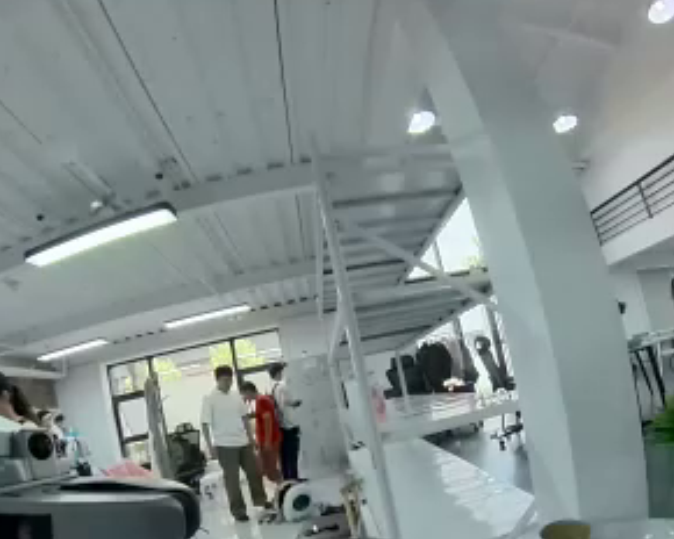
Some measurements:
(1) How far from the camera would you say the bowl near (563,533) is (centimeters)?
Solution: 54.4 centimeters
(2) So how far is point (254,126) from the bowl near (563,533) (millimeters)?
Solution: 2454 millimeters
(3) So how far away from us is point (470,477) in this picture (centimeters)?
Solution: 139.0 centimeters
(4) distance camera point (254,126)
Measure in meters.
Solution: 2.224 meters
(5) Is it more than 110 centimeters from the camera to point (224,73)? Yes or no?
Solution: yes
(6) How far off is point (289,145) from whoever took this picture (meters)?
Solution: 2.454 meters
